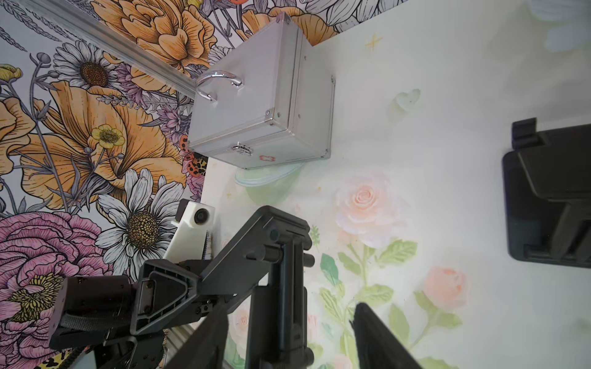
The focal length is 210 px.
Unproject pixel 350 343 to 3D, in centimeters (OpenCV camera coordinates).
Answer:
(9.5, 21.9, 32.3)

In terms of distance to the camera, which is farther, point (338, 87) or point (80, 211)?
point (80, 211)

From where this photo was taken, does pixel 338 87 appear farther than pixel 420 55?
Yes

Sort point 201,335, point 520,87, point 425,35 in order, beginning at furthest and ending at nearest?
1. point 425,35
2. point 520,87
3. point 201,335

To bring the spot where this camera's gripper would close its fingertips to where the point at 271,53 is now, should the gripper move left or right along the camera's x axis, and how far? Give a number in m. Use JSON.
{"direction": "left", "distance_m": 0.028}

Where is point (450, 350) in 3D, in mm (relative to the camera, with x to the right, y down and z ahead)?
(195, 179, 251)

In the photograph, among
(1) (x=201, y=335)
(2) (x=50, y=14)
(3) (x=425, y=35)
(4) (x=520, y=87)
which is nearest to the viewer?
(1) (x=201, y=335)

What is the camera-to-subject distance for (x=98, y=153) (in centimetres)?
52.4

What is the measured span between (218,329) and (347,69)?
44.8 cm

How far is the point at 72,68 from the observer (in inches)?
19.23

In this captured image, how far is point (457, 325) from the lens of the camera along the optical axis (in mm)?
251

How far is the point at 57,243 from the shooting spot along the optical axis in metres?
0.474

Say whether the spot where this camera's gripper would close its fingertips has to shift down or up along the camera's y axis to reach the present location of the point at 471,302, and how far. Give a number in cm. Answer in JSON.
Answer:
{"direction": "down", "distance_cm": 7.1}

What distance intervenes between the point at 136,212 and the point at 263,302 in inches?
23.50

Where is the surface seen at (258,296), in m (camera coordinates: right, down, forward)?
(-0.025, 0.074, 0.159)

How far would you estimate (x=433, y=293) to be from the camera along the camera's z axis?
0.885ft

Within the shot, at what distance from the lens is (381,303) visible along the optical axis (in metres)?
0.305

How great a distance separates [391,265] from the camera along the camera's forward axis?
1.002ft

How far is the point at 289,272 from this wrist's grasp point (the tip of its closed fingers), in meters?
0.071

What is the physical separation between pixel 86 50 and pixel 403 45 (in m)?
0.710

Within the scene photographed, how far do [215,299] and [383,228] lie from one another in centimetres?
25.2

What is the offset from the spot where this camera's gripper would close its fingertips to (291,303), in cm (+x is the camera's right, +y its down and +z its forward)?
(0.0, 2.9, 6.4)

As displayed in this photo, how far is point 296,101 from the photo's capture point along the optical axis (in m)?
0.317

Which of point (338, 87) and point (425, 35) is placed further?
point (338, 87)

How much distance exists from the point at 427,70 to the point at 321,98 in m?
0.165

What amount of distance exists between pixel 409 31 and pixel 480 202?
10.91 inches

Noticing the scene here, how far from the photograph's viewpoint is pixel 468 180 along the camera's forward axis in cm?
26.6
